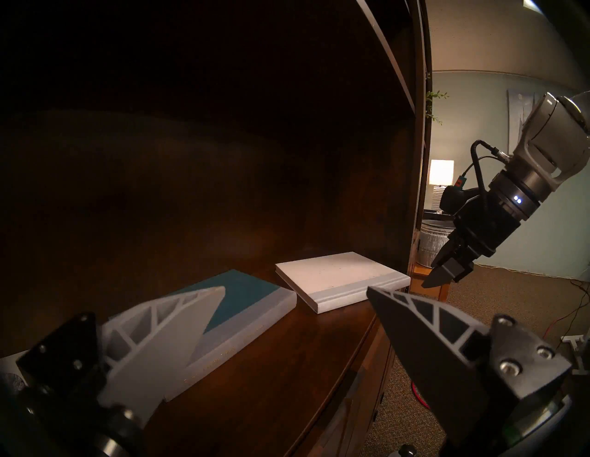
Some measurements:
Input: Is the surface at column 441, row 110 nearer the camera than the surface at column 288, row 224 is? (yes/no)
Output: No.
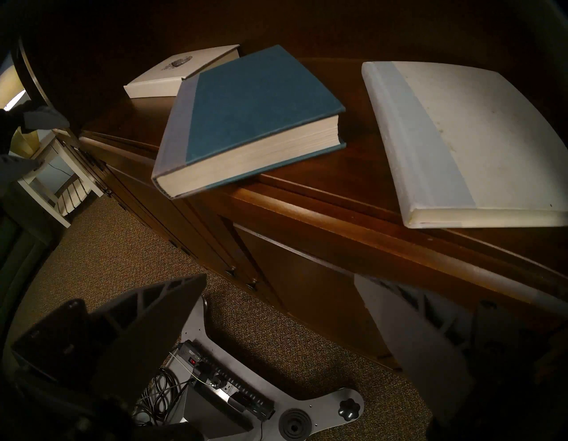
Input: Is the surface at column 342, row 233 nearer the camera than the surface at column 117, row 219 is? (yes/no)
Output: Yes.
